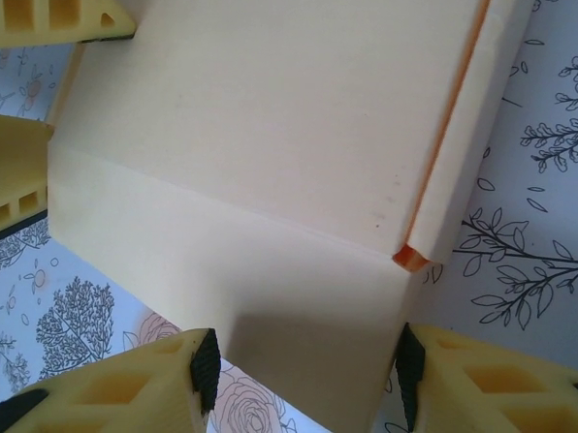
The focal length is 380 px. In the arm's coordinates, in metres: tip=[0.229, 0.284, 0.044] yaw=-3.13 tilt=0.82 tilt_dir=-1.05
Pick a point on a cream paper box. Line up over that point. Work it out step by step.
Cream paper box: pixel (281, 113)
Going straight down, the gripper lands at: (307, 344)
Offset right in the image ≈ -0.002 m
Offset up in the image ≈ 0.060 m
Image right, in the arm's axes = (cos(yaw), sin(yaw)) = (cos(-3.13), sin(-3.13)) = (-1.000, -0.012)
Image up, in the arm's axes = (-sin(yaw), cos(yaw)) = (0.012, -1.000)
Move = offset right × image right + offset up × image up = -0.002 × (-1.000, -0.012) + 0.060 × (0.012, -1.000) = (0.003, -0.060) m
Target = tip + move = (0.229, 0.284) + (0.003, -0.060) = (0.232, 0.224) m
Distance to move = √(0.003² + (-0.060)²) = 0.060 m
Lined up before the move (within 0.02 m)? 0.060 ≥ 0.02, so no
